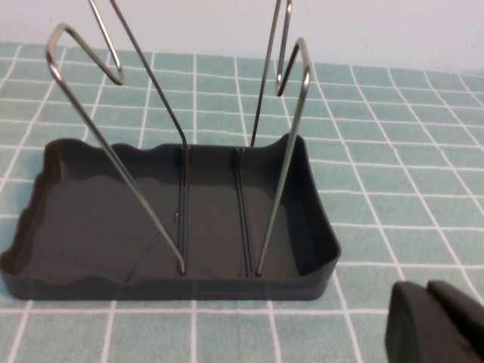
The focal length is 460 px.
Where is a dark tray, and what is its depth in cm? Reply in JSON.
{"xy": [85, 245], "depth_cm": 40.6}
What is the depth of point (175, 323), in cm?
35.8
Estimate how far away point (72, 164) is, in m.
0.469
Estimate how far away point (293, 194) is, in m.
0.477
